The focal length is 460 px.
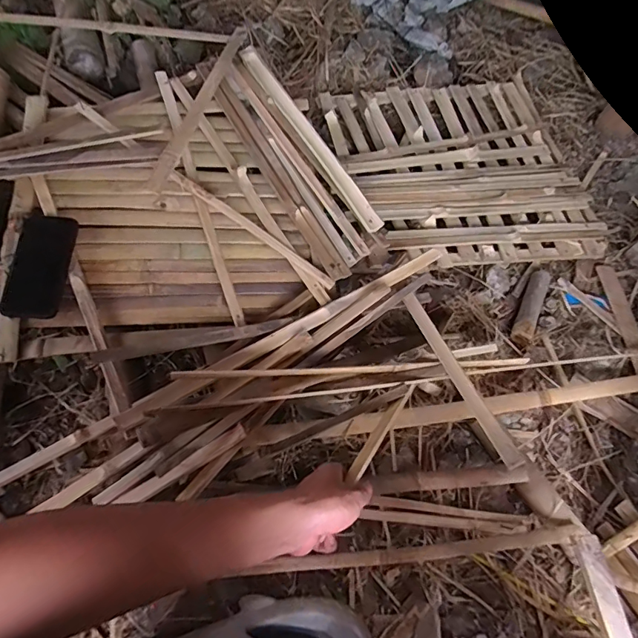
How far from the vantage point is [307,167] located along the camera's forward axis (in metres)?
0.811

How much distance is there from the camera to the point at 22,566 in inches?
11.06

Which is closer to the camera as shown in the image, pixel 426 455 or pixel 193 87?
pixel 426 455

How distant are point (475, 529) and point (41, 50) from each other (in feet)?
3.958

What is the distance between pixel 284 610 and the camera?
22.80 inches

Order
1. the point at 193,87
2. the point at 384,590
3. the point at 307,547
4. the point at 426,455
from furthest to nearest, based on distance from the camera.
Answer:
the point at 193,87 > the point at 426,455 > the point at 384,590 > the point at 307,547

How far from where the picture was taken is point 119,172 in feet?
2.453

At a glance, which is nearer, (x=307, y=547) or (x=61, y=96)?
(x=307, y=547)

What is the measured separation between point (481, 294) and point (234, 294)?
0.459m

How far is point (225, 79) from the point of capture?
33.84 inches

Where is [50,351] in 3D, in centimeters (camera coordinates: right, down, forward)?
(-37.8, 4.5, 64.3)

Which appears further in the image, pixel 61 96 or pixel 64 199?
pixel 61 96

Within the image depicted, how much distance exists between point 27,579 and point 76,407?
0.456 m

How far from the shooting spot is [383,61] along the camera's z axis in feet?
3.774

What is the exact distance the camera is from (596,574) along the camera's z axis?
0.352 meters

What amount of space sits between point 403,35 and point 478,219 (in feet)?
2.171

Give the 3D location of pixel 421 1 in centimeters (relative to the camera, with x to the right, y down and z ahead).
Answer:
(28.9, -89.5, 129.0)

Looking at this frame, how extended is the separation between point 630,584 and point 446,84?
3.432 feet

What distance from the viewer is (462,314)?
0.841 m

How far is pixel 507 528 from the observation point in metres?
0.668

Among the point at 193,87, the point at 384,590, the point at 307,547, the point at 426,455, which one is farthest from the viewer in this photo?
the point at 193,87

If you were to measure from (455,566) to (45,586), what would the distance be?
0.570 meters

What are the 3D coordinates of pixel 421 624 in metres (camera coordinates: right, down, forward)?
(0.138, 0.414, 0.621)
